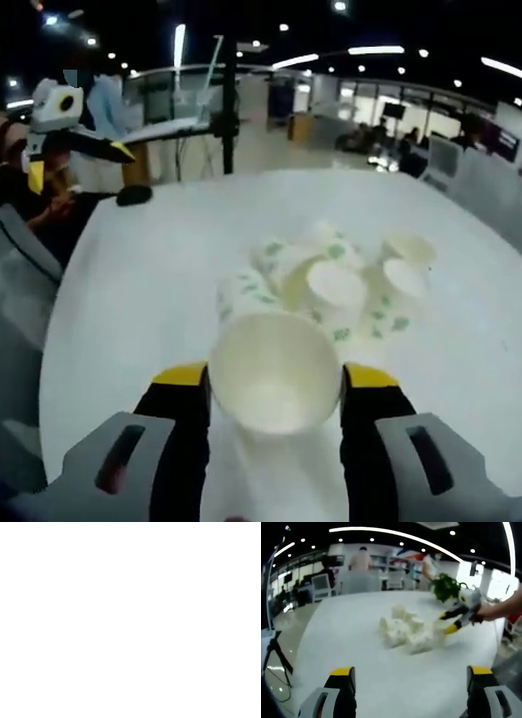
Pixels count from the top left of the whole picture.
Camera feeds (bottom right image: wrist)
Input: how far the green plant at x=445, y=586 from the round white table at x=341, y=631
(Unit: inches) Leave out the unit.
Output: 30.1
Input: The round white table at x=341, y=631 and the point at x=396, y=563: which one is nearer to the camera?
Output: round white table at x=341, y=631
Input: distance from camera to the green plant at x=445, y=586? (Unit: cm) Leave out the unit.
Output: 67.7
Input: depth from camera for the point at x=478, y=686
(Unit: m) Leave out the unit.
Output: 0.046
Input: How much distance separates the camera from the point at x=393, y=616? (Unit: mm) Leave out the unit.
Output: 475
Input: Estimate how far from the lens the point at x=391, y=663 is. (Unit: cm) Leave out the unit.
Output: 29.3
